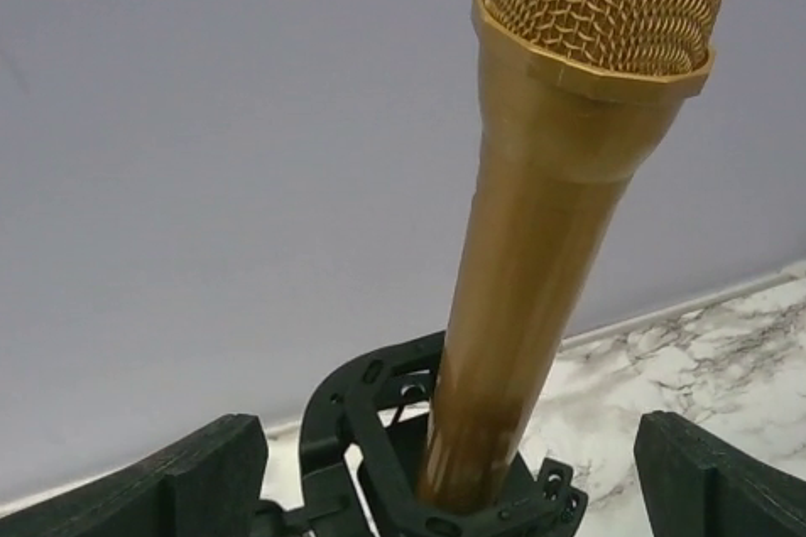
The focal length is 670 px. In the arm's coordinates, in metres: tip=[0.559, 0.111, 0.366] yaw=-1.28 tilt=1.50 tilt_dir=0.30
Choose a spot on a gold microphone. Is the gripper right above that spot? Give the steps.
Gold microphone: at (593, 22)
Where the gripper would land: (472, 526)
Offset right in the picture ≈ 0.032 m
Offset up in the picture ≈ 0.034 m
Picture right, in the arm's axes = (cos(yaw), sin(yaw)) = (cos(-1.28), sin(-1.28)) = (0.287, -0.958)
Picture up, in the arm's axes = (-sin(yaw), cos(yaw)) = (0.958, 0.287)
Move = offset right · picture right + offset up · picture up = 0.032 · (0.287, -0.958) + 0.034 · (0.958, 0.287) = (0.042, -0.021) m
Goal = tip + move = (0.559, 0.111) + (0.042, -0.021) = (0.601, 0.090) m
Length of the move = √(0.042² + (-0.021)²) = 0.047 m
Lined up (within 0.02 m)? 0.047 ≥ 0.02, so no
